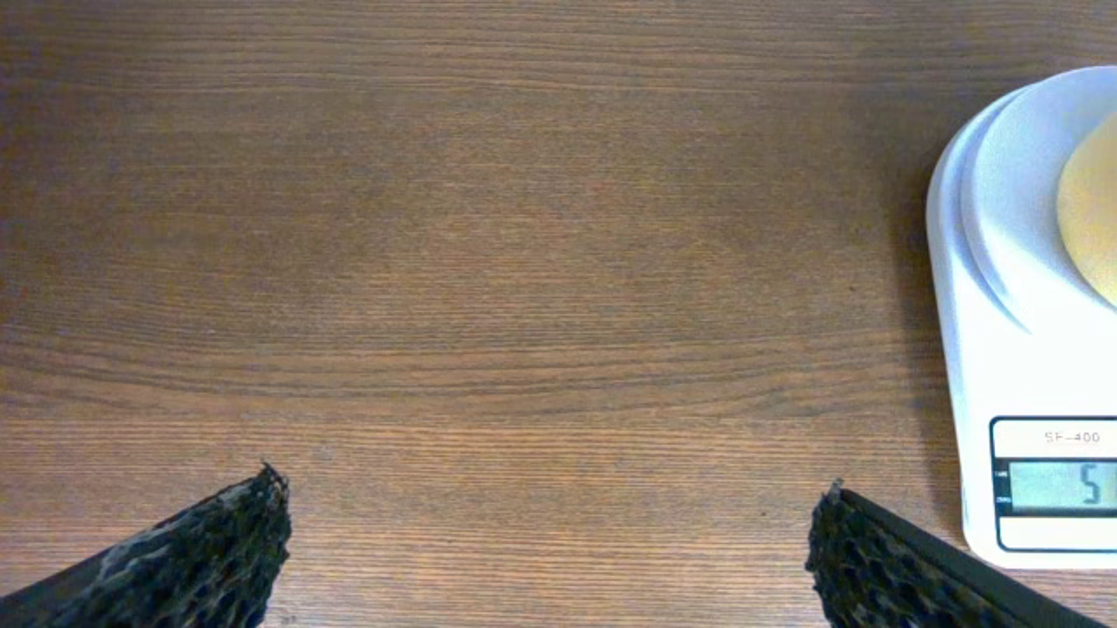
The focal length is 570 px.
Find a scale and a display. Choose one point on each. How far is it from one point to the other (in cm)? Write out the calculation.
Scale: at (1025, 320), depth ≈ 24.0 cm
Display: at (1072, 485), depth ≈ 23.5 cm
Gap in the image plane ≈ 7.1 cm
Depth gap = 24.0 - 23.5 = 0.5 cm
Distance = sqrt(gap in the image plane^2 + depth gap^2) = sqrt(7.1^2 + 0.5^2) = 7.1 cm
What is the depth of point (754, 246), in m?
0.28
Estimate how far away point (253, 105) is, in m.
0.30
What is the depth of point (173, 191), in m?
0.29
